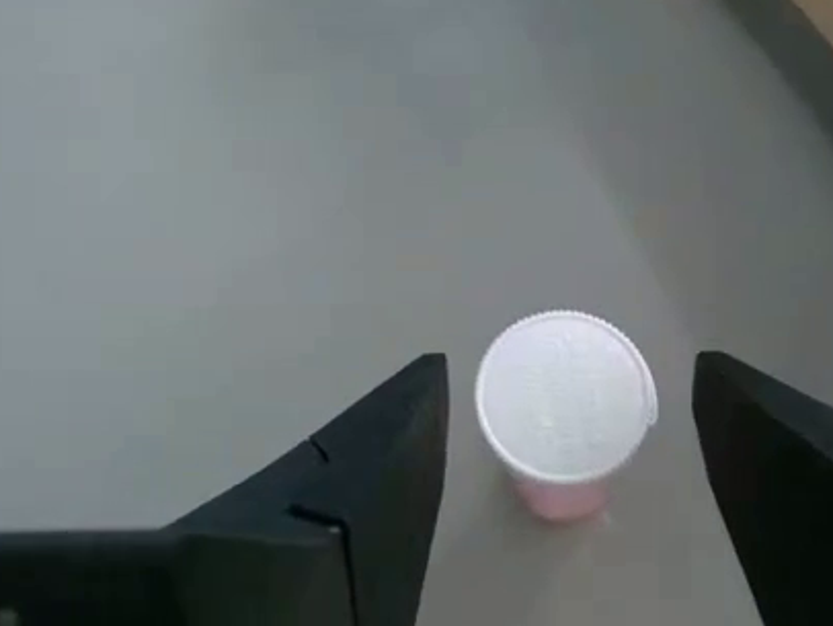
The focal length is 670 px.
Looking through the camera, the pink bottle is about ten centimetres away.
The true width of the pink bottle is three centimetres.
